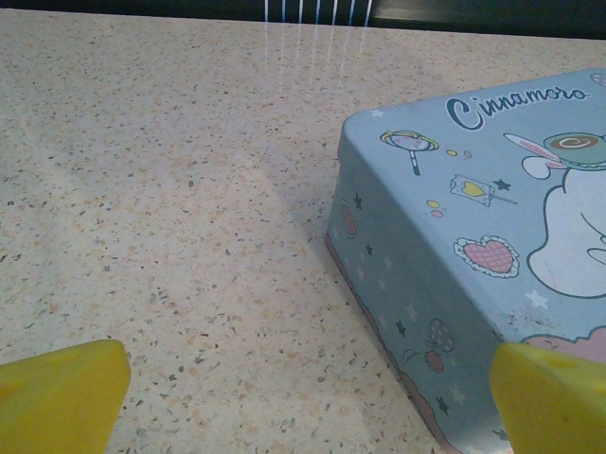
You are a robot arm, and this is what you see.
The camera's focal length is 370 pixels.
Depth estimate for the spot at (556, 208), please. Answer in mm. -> 127
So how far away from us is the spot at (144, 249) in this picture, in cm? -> 19.5
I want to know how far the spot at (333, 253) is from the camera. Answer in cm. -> 19.3
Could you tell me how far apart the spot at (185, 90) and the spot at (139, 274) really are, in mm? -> 174
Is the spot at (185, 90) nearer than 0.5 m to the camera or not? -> Yep
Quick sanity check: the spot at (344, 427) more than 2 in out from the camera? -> Yep
